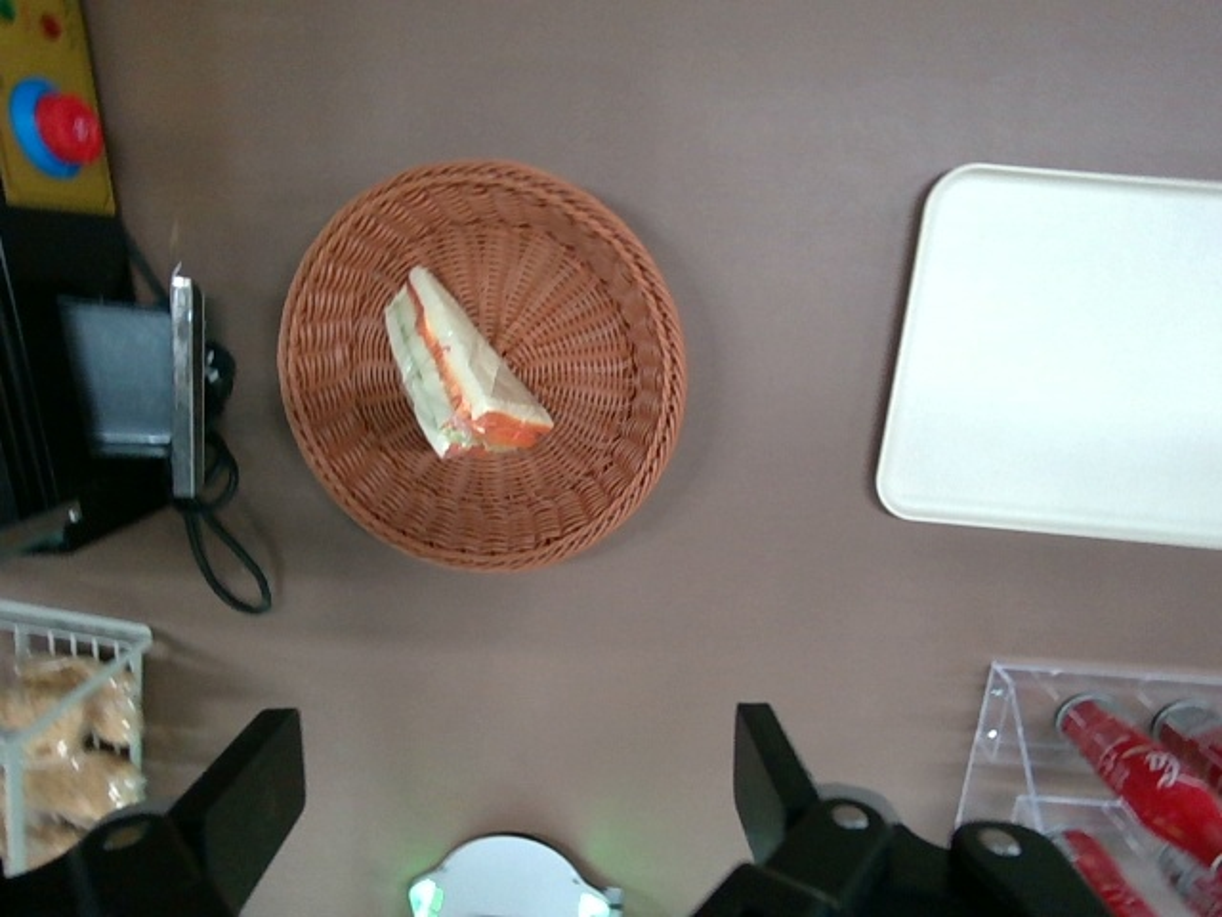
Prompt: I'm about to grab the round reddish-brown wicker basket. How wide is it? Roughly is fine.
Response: Best guess: 12 in.

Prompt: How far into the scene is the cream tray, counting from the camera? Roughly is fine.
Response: Its depth is about 22 in.

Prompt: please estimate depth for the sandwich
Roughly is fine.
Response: That's 19 in.

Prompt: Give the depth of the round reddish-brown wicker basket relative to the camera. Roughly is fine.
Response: Around 23 in.

